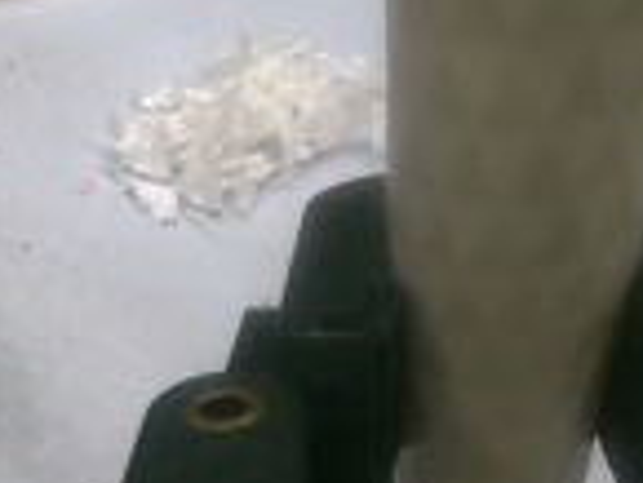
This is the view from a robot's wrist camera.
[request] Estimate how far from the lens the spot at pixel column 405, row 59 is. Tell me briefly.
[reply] It's roughly 73 mm from the lens.
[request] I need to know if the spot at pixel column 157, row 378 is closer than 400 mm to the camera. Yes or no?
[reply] yes
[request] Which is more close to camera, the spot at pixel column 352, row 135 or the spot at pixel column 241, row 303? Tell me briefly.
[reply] The spot at pixel column 241, row 303, I think.
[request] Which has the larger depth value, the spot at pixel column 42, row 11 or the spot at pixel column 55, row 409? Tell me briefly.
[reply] The spot at pixel column 42, row 11, by depth.
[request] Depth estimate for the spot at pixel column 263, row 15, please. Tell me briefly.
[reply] Somewhere near 493 mm.
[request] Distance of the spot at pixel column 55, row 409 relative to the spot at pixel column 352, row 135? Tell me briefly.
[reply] Roughly 182 mm.
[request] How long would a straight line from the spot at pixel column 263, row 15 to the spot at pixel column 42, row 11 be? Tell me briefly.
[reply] That's roughly 106 mm.
